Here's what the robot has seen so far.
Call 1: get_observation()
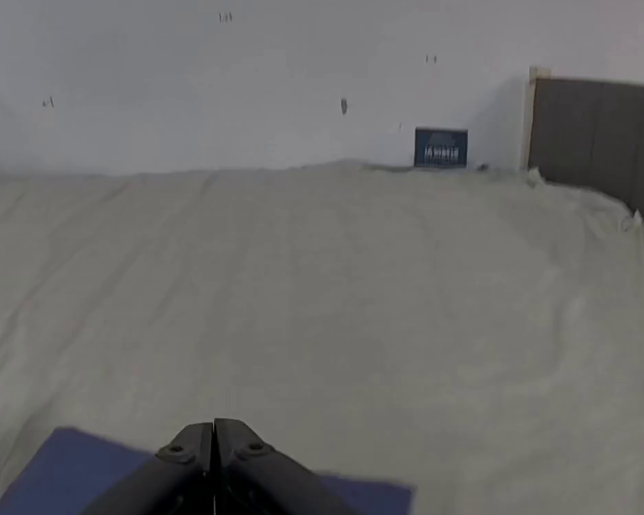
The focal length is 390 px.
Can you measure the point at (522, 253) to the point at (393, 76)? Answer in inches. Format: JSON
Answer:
{"answer_in": 30.1}
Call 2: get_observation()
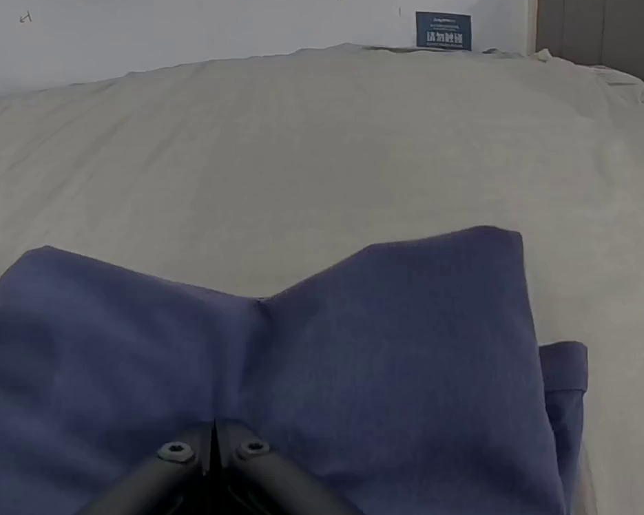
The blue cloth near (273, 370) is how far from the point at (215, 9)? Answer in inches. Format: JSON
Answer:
{"answer_in": 44.3}
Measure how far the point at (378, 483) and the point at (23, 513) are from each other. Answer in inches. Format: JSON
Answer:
{"answer_in": 4.3}
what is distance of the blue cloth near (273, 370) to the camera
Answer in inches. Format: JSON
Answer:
{"answer_in": 5.1}
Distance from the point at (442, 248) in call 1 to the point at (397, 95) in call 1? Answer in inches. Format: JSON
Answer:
{"answer_in": 28.9}
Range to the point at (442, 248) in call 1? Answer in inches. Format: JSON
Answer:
{"answer_in": 21.9}
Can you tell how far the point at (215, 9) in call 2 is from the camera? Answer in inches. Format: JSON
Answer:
{"answer_in": 36.9}
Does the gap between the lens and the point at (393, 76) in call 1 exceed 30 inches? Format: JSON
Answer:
{"answer": true}
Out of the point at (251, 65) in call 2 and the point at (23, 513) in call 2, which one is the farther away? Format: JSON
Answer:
{"answer": "point at (251, 65) in call 2"}
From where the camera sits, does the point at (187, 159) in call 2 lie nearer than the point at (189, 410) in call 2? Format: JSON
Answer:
{"answer": false}
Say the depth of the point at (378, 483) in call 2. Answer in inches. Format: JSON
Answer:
{"answer_in": 4.2}
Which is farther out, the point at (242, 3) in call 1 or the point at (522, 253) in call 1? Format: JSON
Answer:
{"answer": "point at (242, 3) in call 1"}
